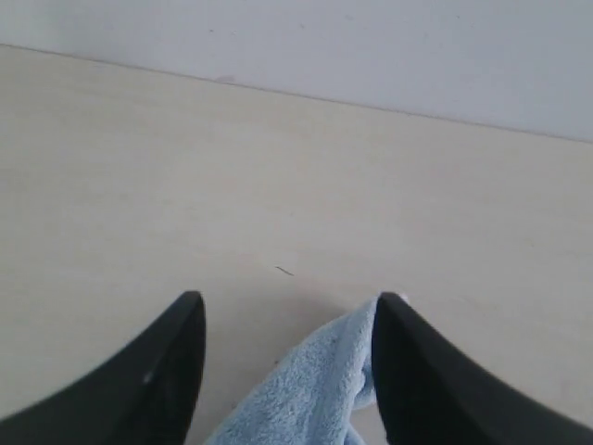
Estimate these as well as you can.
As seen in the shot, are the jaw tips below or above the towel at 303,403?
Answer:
Above
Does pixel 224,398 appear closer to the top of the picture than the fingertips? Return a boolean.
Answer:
False
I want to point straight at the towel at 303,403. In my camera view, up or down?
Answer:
down
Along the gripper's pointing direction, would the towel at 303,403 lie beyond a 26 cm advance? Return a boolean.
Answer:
False
